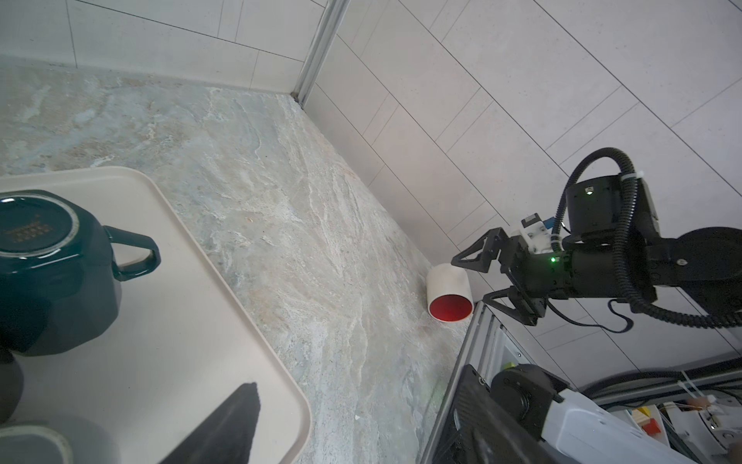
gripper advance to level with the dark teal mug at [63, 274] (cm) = 7.8
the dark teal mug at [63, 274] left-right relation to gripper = left
